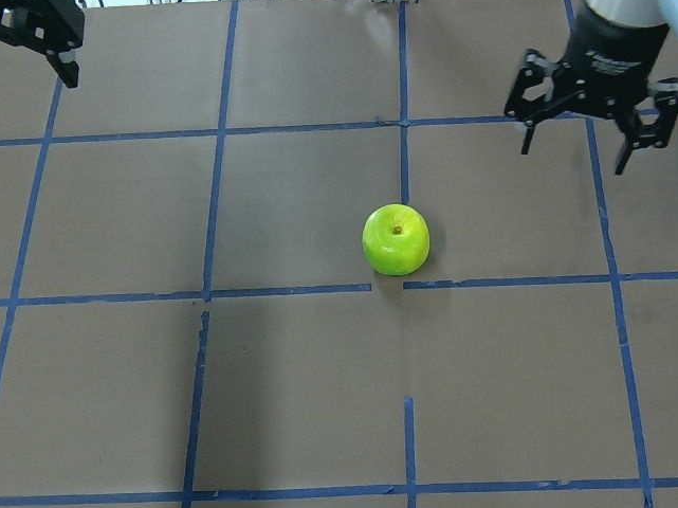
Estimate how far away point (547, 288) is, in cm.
87.4
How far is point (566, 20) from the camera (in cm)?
103.8
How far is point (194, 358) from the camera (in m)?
0.862
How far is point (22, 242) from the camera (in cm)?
94.1
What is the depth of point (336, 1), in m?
1.085
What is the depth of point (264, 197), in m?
0.945
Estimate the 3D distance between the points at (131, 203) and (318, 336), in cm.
31.3
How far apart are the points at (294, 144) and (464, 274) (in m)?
0.295
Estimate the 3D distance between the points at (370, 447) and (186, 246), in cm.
34.6
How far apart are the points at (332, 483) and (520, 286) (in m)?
0.314
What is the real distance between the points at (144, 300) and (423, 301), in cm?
34.0
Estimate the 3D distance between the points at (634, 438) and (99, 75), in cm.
85.6
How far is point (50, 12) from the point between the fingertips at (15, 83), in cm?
10.5
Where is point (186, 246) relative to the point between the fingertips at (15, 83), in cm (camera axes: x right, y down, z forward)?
3.6, 10.2, 35.0
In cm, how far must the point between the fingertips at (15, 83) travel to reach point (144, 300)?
36.8
